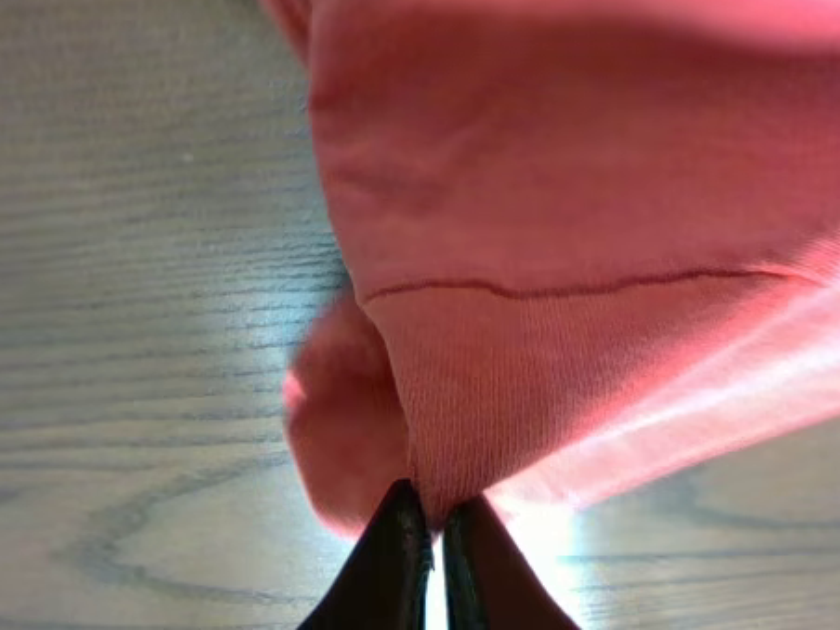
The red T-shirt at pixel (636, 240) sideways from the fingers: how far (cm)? Right: 5.6 cm.
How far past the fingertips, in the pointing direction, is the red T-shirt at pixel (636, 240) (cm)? 8.5 cm.
